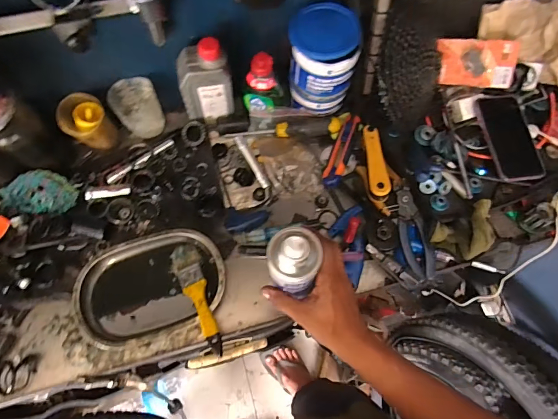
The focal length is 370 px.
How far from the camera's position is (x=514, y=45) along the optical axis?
0.621m

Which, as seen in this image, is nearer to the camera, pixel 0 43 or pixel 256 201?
pixel 0 43

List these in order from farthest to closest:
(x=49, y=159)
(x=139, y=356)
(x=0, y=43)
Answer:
(x=49, y=159)
(x=139, y=356)
(x=0, y=43)

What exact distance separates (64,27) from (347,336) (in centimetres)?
50.7

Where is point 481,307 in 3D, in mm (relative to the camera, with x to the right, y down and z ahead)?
(629, 302, 1158)

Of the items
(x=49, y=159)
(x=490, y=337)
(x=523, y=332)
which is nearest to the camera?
(x=49, y=159)

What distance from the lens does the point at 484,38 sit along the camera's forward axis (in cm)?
64.4

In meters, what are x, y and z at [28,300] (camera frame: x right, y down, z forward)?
(-0.388, 0.141, 0.580)

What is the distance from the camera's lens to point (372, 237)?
0.604m

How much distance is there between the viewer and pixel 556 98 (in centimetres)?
63.5

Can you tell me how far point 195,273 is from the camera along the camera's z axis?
580mm

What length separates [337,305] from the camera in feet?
1.506

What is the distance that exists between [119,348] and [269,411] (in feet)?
2.949

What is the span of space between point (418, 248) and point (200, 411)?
3.434ft

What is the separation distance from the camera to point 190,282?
0.573 meters

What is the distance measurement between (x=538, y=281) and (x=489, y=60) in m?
0.606

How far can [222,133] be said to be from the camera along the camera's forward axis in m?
0.674

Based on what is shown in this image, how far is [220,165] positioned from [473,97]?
0.450 m

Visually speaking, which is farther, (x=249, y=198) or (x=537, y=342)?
(x=537, y=342)

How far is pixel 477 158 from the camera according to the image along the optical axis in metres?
0.623

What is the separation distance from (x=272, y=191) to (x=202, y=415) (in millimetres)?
992

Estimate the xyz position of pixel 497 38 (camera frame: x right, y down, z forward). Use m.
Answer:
(0.373, -0.291, 0.637)

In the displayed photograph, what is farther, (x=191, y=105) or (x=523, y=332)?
(x=523, y=332)
